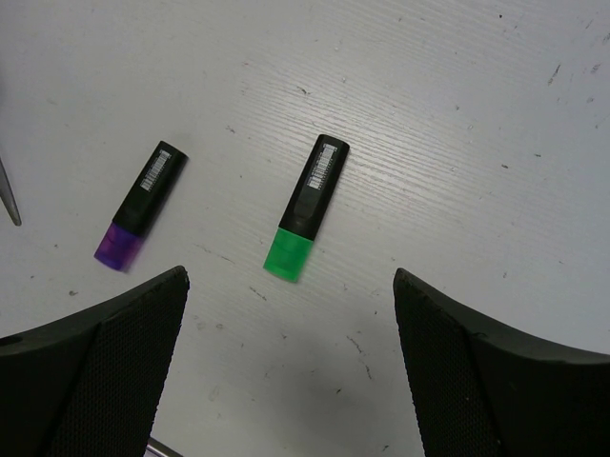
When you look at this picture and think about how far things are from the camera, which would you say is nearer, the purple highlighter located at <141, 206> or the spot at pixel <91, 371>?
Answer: the spot at pixel <91, 371>
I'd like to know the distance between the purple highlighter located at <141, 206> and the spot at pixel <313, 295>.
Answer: about 14.5 cm
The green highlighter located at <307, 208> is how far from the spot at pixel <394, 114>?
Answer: about 9.1 cm
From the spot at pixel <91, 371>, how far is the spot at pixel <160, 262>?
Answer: about 22.0 cm
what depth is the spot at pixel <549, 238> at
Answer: about 24.8 cm
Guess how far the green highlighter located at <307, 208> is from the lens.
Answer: about 26.0 cm
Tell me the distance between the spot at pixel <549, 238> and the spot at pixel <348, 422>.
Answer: about 18.9 cm
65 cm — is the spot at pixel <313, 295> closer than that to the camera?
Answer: yes
